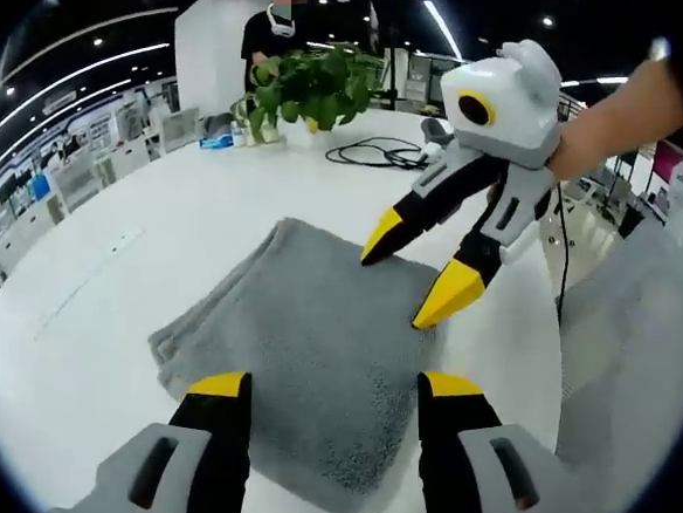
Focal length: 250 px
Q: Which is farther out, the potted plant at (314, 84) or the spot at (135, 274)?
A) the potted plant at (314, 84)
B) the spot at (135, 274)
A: A
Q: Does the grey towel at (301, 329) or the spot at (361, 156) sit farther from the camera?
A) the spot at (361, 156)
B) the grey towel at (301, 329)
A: A
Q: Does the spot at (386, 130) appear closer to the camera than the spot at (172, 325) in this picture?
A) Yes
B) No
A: B
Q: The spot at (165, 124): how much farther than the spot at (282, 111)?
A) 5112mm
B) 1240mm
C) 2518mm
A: B
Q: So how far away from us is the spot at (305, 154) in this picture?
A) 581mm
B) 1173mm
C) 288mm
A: A
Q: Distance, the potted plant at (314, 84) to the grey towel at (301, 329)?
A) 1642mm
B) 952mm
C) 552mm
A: C
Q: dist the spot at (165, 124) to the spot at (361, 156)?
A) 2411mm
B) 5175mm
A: A
